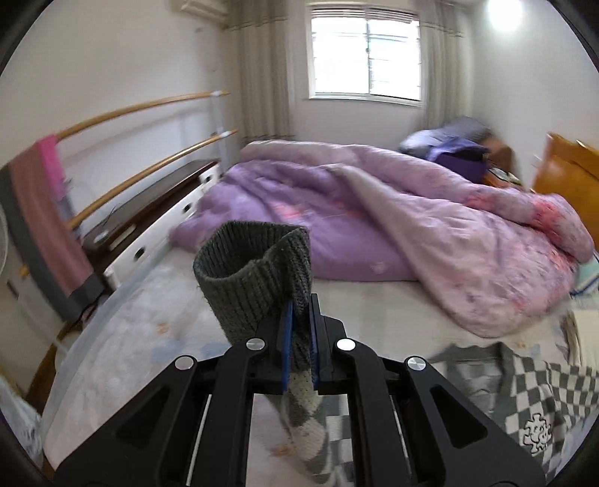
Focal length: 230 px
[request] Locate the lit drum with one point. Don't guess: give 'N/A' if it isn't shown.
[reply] N/A
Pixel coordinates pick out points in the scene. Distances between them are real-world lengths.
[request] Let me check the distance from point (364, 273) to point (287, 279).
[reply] Around 49 cm, point to point.
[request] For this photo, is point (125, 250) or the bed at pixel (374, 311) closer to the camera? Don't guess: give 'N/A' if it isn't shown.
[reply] The bed at pixel (374, 311) is closer to the camera.
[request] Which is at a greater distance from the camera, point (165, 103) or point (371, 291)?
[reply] Point (165, 103) is further away.
